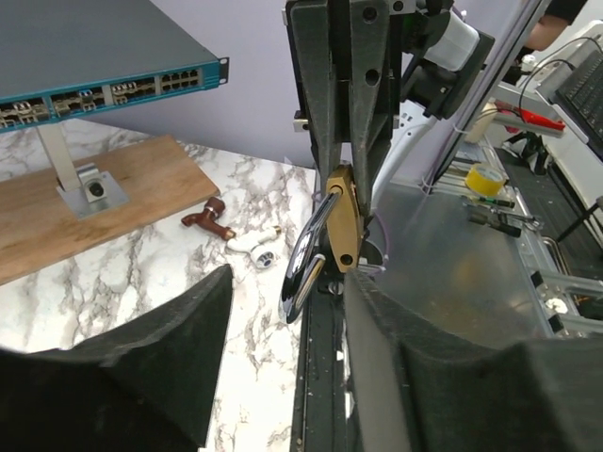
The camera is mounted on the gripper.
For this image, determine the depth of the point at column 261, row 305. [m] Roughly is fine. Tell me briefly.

In camera coordinates, the point at column 261, row 305 has a depth of 0.65 m.

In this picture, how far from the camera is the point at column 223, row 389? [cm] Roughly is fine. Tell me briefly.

In camera coordinates, the point at column 223, row 389 has a depth of 55 cm.

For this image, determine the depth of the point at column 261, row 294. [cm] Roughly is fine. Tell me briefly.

The camera is separated from the point at column 261, row 294 by 67 cm.

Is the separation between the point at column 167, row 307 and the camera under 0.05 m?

no

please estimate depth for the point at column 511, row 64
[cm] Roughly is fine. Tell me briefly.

The point at column 511, row 64 sits 72 cm from the camera.

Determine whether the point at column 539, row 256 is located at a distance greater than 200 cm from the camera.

no

